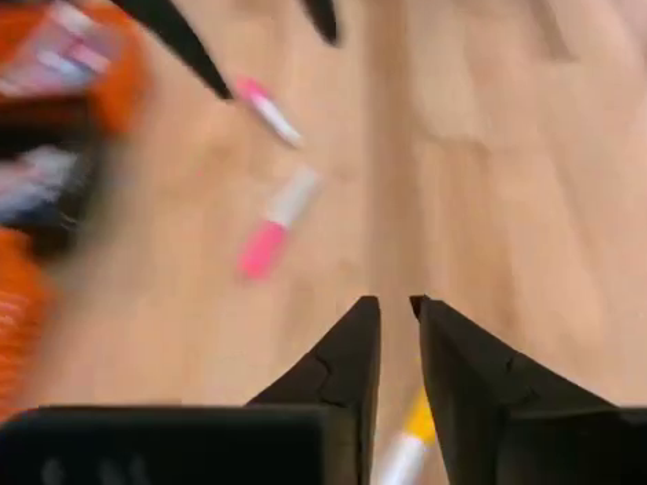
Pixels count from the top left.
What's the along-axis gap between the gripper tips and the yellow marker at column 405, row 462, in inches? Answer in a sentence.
It's 2.4 inches.
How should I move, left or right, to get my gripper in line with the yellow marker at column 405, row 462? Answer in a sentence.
That's right.
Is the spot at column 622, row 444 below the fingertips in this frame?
Yes.
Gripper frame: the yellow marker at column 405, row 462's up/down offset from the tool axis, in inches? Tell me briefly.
4.4 inches down relative to the gripper axis.
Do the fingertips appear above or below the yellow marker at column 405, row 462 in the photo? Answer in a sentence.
In the photo, the fingertips are above the yellow marker at column 405, row 462.
